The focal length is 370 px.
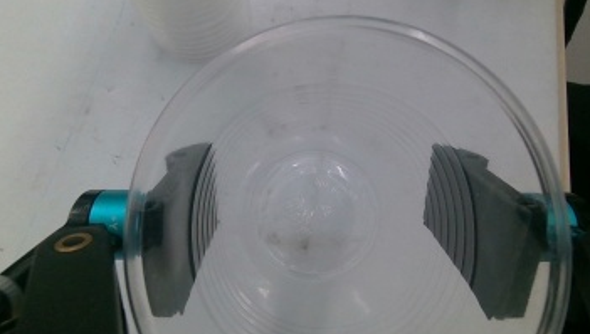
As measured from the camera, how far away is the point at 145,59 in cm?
24.2

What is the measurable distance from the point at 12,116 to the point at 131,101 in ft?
0.252

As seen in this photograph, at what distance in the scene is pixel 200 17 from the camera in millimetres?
206

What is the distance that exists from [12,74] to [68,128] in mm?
60

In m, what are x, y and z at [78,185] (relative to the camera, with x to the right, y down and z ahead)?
(-0.129, 0.011, 0.215)

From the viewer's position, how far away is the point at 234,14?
223 millimetres

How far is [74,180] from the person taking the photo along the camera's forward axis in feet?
0.708

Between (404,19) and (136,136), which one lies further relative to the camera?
(404,19)

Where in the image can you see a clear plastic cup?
[311,207]

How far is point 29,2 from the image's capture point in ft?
0.842

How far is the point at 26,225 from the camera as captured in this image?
0.680 ft

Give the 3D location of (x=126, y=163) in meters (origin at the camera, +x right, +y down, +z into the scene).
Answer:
(-0.102, -0.002, 0.219)

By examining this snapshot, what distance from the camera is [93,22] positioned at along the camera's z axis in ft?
0.825

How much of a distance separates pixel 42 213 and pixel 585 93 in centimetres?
48.8

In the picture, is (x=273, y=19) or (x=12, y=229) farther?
(x=273, y=19)

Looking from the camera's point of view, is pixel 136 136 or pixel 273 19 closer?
pixel 136 136

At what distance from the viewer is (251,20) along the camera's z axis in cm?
25.2

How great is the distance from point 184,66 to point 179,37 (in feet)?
0.082
